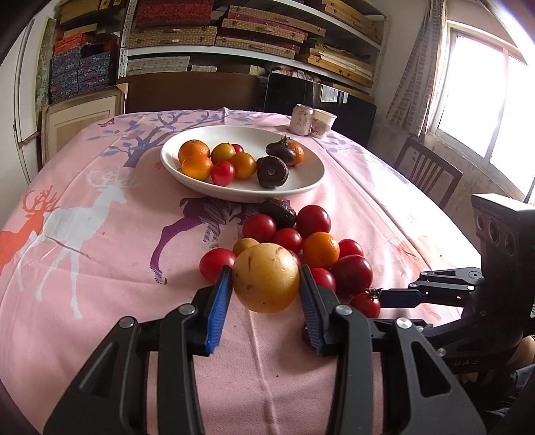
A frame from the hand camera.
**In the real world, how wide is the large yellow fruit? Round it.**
0.04 m

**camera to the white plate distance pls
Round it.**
0.31 m

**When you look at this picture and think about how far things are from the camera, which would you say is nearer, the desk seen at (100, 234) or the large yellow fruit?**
The large yellow fruit

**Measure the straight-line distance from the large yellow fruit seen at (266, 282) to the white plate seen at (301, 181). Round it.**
0.23 m

